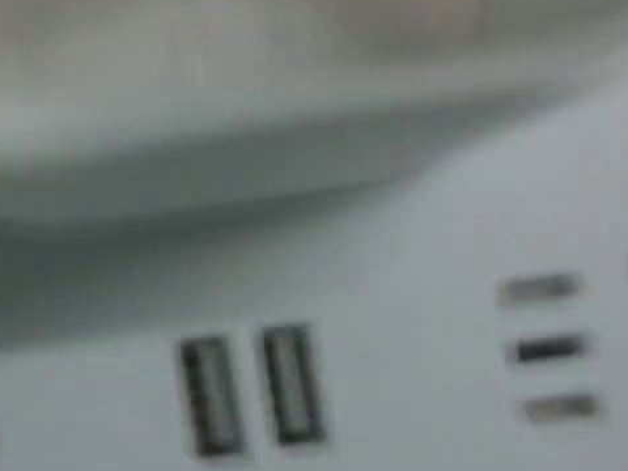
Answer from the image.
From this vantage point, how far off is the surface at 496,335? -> Approximately 0.125 m
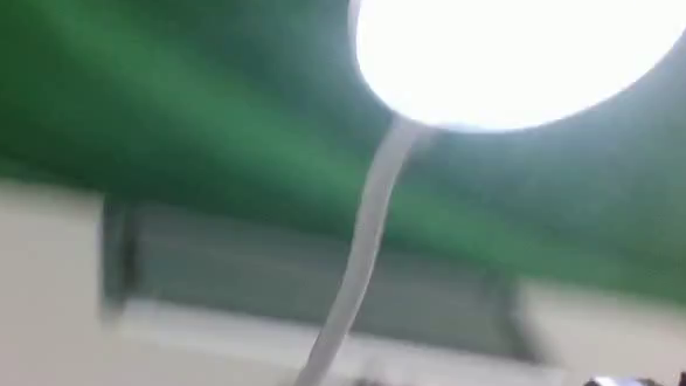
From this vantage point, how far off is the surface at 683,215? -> Approximately 0.768 m
